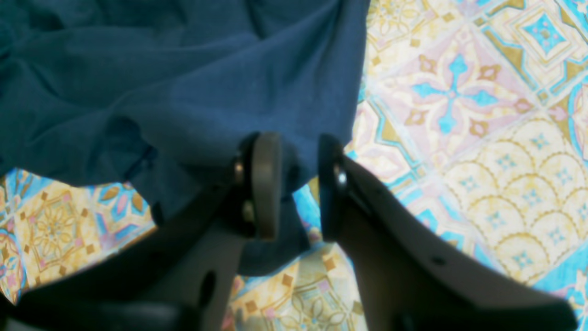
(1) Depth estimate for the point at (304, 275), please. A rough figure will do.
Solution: 18 cm or so.
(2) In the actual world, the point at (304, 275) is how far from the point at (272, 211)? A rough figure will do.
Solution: Somewhere around 11 cm.
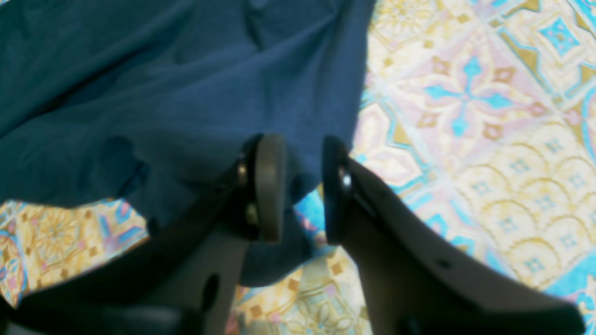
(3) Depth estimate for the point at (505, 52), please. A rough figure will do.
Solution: 19 cm or so.
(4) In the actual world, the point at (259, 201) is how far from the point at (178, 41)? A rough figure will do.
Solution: Somewhere around 19 cm.
